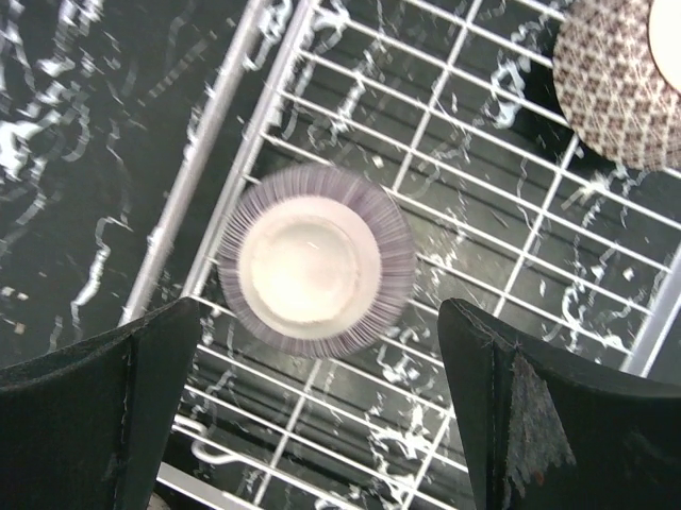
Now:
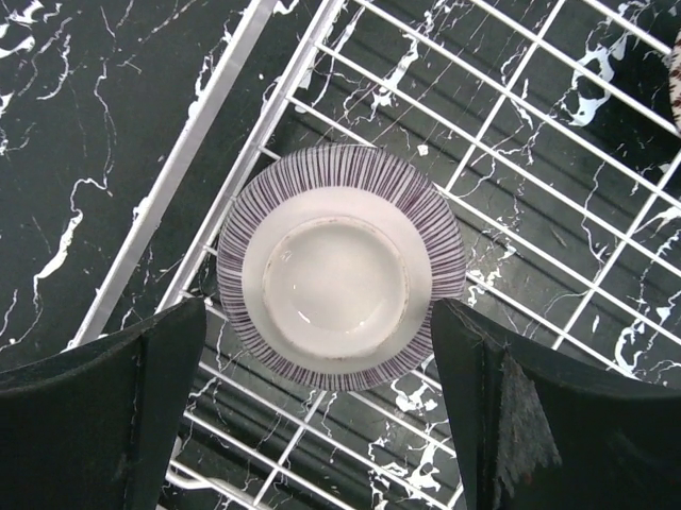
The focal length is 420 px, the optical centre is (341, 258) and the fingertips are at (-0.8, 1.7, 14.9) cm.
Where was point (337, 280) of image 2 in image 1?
[307, 264]
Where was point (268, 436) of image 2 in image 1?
[279, 415]
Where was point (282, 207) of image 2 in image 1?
[261, 216]
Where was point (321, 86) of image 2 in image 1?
[287, 122]
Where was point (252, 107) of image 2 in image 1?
[235, 145]
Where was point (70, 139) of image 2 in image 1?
[93, 189]
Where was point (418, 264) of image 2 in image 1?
[366, 245]
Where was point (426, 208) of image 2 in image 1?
[370, 204]
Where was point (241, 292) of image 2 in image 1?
[238, 285]
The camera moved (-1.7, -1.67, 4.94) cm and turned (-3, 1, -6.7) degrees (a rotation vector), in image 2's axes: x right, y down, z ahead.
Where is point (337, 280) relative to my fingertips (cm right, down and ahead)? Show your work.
Same point in image 1: (307, 264)
Lens distortion: small
With the camera's turn undone = (307, 264) rotated by (3, -1, 6.7) degrees = (300, 238)
Shift in y = 238 - 280 = -42 px
Pixels from centre = 238 - 258 = -20 px
Depth = (focal length * move down - pixels from centre * move ahead) / shift = (420 * (-1.67) - (-20) * 4.94) / (-42) = (-701.4 - (-98.8)) / (-42) = -602.6 / (-42) = 14.3 cm
Right of the camera = (x - centre x) * depth / focal length = (337 - 341) * 14.3 / 420 = -0.1 cm
Down from the camera = (y - centre y) * depth / focal length = (280 - 258) * 14.3 / 420 = 0.7 cm
From the fingertips = (right, down, depth) - fingertips = (-0.1, 0.7, 14.3) - (-0.8, 1.7, 14.9) = (0.7, -1.0, -0.6) cm
Between the fingers? maybe
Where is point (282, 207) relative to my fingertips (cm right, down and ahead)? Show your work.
Same point in image 1: (261, 216)
Lens distortion: small
With the camera's turn undone = (261, 216) rotated by (3, -1, 6.7) degrees = (260, 184)
Shift in y = 184 - 207 = -23 px
Pixels from centre = 184 - 258 = -74 px
Depth = (focal length * move down - pixels from centre * move ahead) / shift = (420 * (-1.67) - (-74) * 4.94) / (-23) = (-701.4 - (-365.56)) / (-23) = -335.84 / (-23) = 14.6 cm
Right of the camera = (x - centre x) * depth / focal length = (282 - 341) * 14.6 / 420 = -2.1 cm
Down from the camera = (y - centre y) * depth / focal length = (207 - 258) * 14.6 / 420 = -1.8 cm
From the fingertips = (right, down, depth) - fingertips = (-2.1, -1.8, 14.6) - (-0.8, 1.7, 14.9) = (-1.3, -3.5, -0.3) cm
Between the fingers? no
